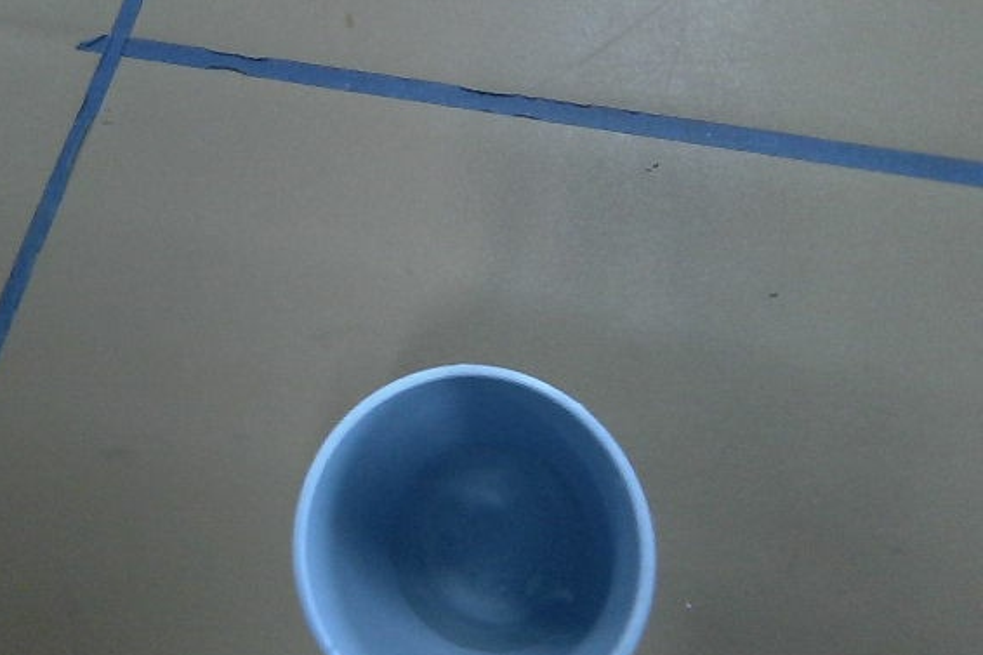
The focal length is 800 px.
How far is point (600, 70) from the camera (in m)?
0.323
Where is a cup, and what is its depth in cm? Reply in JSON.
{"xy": [475, 535], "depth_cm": 26.7}
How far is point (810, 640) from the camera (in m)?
0.254
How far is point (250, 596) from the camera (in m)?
0.281
